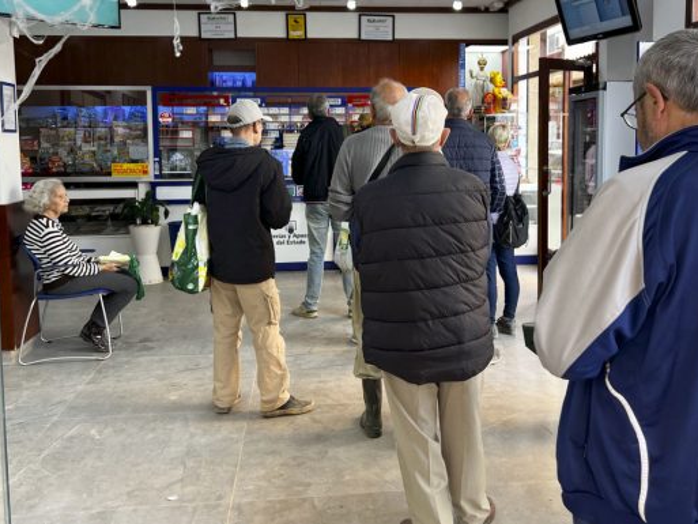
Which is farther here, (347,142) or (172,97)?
(172,97)

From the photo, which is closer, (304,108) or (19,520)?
(19,520)

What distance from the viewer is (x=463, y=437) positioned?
8.91 ft

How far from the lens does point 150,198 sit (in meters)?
8.41

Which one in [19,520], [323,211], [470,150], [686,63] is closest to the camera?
[686,63]

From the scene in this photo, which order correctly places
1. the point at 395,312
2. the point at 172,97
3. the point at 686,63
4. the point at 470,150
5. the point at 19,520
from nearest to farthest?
the point at 686,63 < the point at 395,312 < the point at 19,520 < the point at 470,150 < the point at 172,97

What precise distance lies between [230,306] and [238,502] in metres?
1.18

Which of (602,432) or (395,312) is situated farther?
(395,312)

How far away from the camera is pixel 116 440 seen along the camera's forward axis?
4.03 metres

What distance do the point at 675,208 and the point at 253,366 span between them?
13.7 feet

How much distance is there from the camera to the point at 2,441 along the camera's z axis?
276cm

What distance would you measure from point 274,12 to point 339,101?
4.52 feet

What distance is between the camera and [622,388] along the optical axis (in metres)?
1.46

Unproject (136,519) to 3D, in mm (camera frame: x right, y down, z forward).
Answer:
(-828, 1005, 3180)

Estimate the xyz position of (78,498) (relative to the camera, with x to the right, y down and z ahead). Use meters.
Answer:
(-1.12, 0.98, 3.38)

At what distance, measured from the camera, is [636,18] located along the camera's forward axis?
5.31 metres

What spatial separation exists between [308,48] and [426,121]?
728cm

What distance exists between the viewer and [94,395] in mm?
4754

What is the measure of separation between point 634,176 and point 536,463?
8.00 ft

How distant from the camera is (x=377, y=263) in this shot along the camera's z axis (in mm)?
2536

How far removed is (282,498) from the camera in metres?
3.31

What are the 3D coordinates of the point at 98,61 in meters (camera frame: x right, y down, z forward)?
(-2.86, -2.29, 9.32)

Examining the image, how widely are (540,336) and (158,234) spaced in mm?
7260
